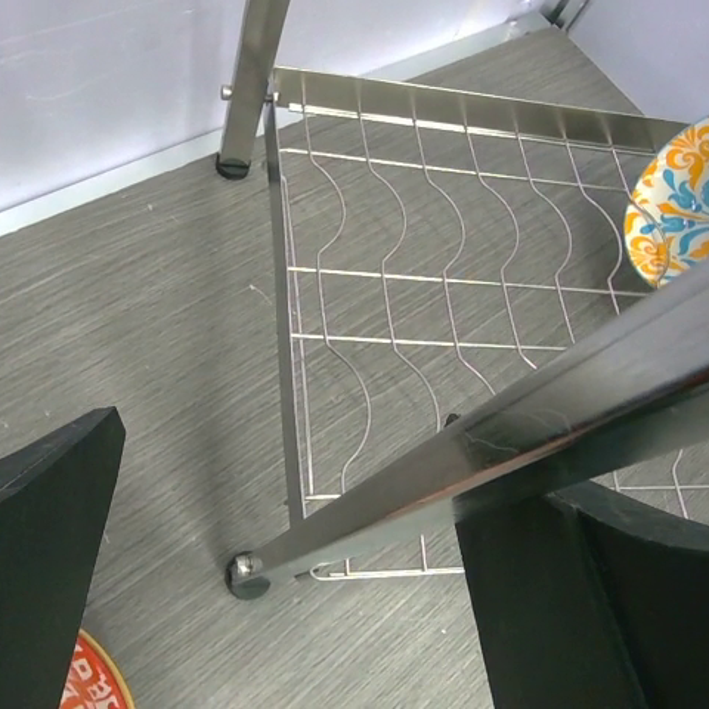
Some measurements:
(1) How far are the fingers' ends from the yellow patterned bowl at <696, 195>?
a. 40.1 cm b. 26.5 cm
Solution: a
